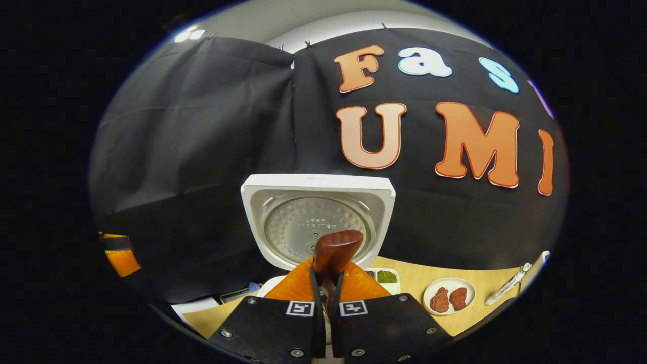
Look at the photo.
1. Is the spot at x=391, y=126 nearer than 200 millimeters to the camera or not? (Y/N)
N
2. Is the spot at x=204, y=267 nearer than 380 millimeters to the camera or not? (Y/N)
N
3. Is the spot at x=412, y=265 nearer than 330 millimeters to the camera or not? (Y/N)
N
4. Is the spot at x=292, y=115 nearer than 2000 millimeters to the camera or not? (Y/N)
Y
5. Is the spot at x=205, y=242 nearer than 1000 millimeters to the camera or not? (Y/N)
Y
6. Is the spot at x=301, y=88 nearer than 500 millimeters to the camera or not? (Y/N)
N
